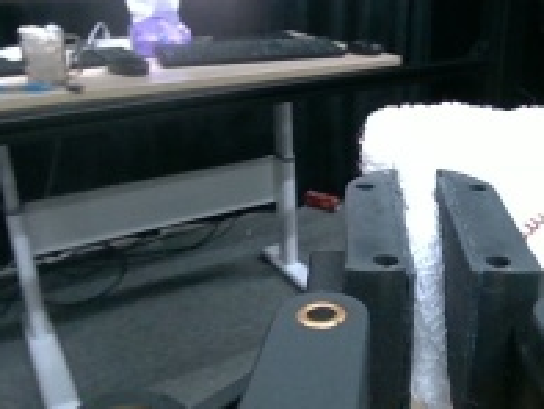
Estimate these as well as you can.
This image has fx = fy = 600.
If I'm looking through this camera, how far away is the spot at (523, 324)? Its depth is about 7.2 centimeters.
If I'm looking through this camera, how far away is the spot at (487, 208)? Its depth is about 8.9 centimeters.
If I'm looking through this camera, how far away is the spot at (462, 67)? Its depth is about 134.6 centimeters.
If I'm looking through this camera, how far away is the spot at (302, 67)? Its depth is about 130.9 centimeters.
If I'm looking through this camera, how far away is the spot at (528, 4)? Its depth is about 134.3 centimeters.
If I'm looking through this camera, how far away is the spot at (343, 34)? Its depth is about 222.7 centimeters.
